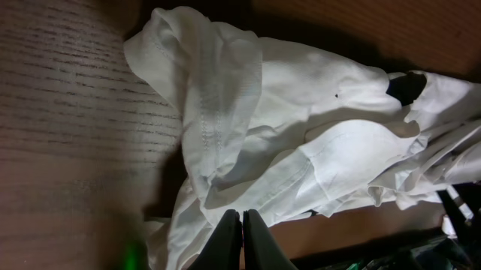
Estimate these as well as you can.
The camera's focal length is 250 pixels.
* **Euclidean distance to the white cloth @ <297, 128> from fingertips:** 0.083 m.
